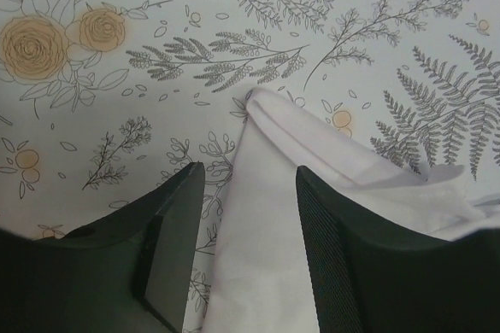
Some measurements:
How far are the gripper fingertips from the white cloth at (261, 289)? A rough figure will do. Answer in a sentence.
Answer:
The separation between the fingertips and the white cloth at (261, 289) measures 11 cm.
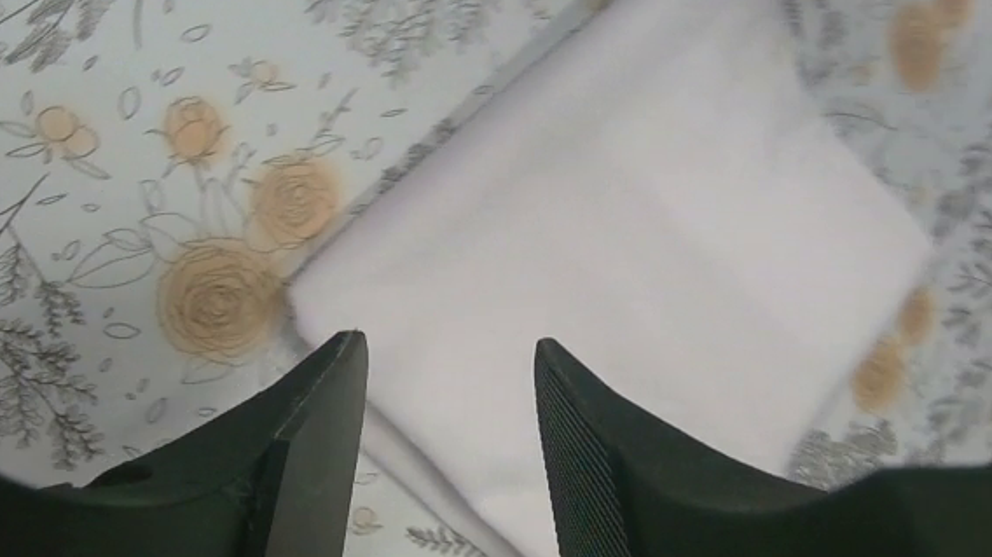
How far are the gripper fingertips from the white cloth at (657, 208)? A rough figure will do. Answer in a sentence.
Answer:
The separation between the fingertips and the white cloth at (657, 208) measures 15 cm.
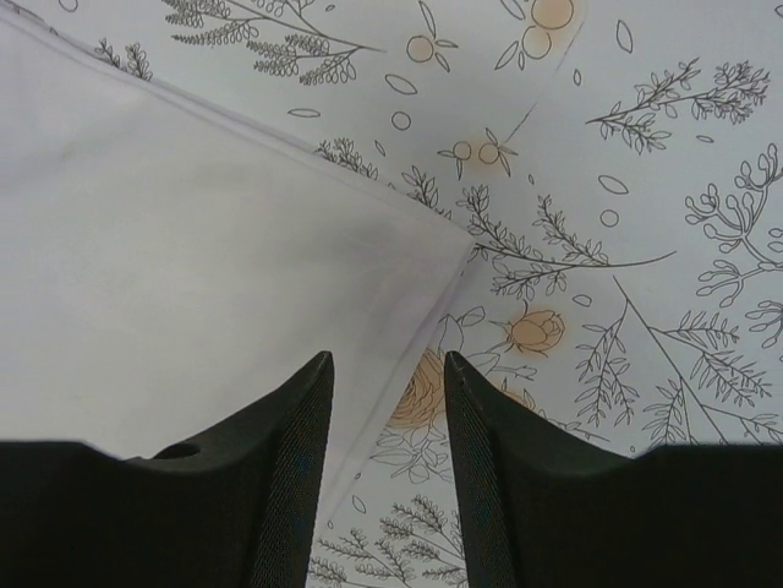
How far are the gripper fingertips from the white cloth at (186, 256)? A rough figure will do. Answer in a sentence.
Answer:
The separation between the fingertips and the white cloth at (186, 256) measures 9 cm.
